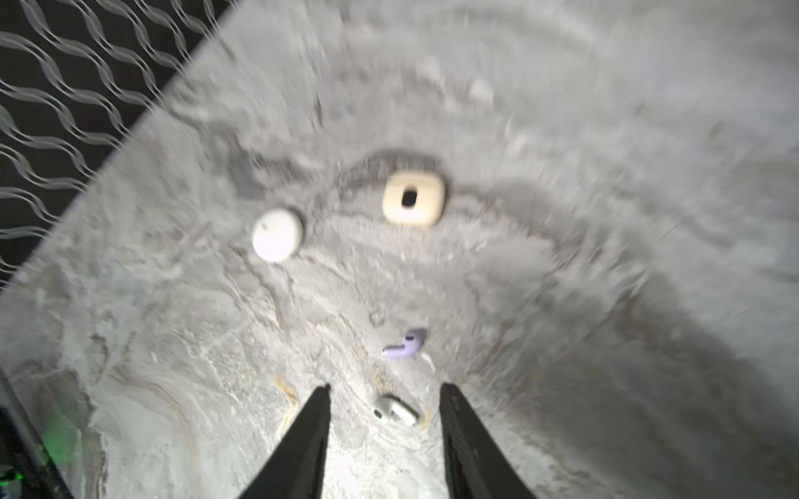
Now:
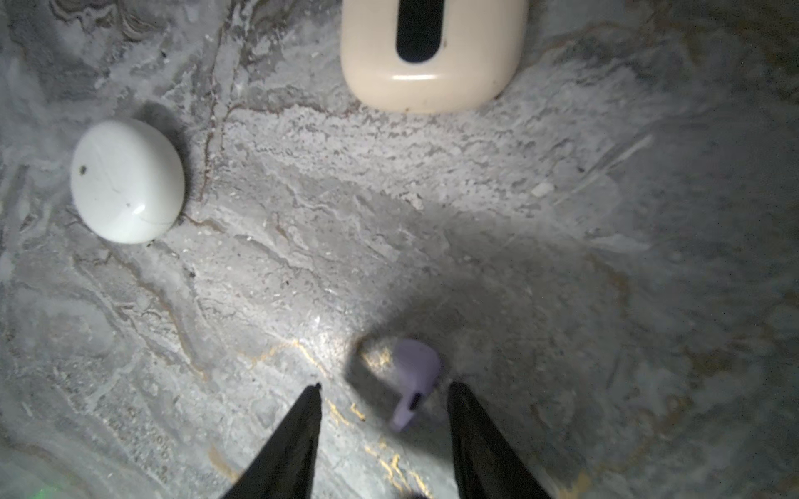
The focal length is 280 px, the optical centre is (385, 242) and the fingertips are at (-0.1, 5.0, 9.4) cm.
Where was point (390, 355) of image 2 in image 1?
[384, 321]
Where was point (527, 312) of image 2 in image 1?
[442, 303]
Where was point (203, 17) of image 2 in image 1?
[325, 178]
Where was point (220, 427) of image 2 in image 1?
[286, 362]
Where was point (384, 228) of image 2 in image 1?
[388, 266]
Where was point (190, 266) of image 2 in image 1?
[292, 276]
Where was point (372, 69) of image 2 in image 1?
[392, 208]
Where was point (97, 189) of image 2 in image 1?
[268, 235]
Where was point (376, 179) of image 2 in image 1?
[388, 247]
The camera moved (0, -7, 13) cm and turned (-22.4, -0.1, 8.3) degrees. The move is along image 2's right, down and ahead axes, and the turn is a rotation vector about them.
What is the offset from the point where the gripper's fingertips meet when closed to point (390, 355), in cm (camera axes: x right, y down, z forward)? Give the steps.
Match in image 1: (384, 321)
Lens distortion: small
Corrected for the turn = (384, 321) rotated by (22.4, 0.1, -8.3) degrees = (388, 209)
Parallax in y = 209 - 355 = -146 px
Pixels from centre = 209 - 242 = -33 px
Depth = (focal length · move down - pixels from centre · move ahead) / parallax = (280 · (-7) - (-33) · 13) / (-146) = (-1960 - (-429)) / (-146) = -1531 / (-146) = 10.5 cm
Right of the camera ≈ 0.2 cm
Down from the camera ≈ 4.0 cm
Offset = (right, down, depth) - fingertips = (0.2, 4.0, 10.5) - (-0.1, 5.0, 9.4) = (0.3, -1.0, 1.1) cm
If I closed now, would that point be between the fingertips? maybe
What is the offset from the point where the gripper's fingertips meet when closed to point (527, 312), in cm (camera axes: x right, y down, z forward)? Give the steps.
Match in image 1: (442, 303)
Lens distortion: small
Corrected for the turn = (442, 303) rotated by (22.4, 0.1, -8.3) degrees = (443, 183)
Parallax in y = 183 - 312 = -129 px
Pixels from centre = 183 - 242 = -59 px
Depth = (focal length · move down - pixels from centre · move ahead) / parallax = (280 · (-7) - (-59) · 13) / (-129) = (-1960 - (-767)) / (-129) = -1193 / (-129) = 9.2 cm
Right of the camera = (x - centre x) · depth / focal length = (527 - 385) · 9.2 / 280 = 4.7 cm
Down from the camera = (y - centre y) · depth / focal length = (312 - 242) · 9.2 / 280 = 2.3 cm
Offset = (right, down, depth) - fingertips = (4.7, 2.3, 9.2) - (-0.1, 5.0, 9.4) = (4.8, -2.7, -0.2) cm
If I closed now, would that point be between the fingertips? no
